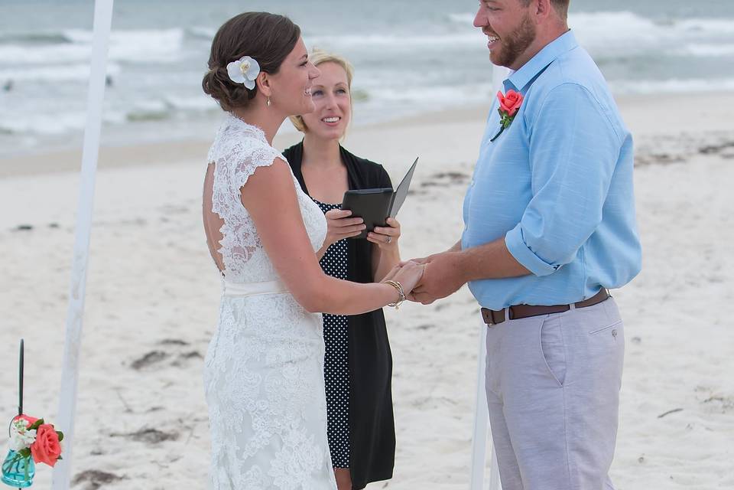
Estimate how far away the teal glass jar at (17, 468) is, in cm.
551.2
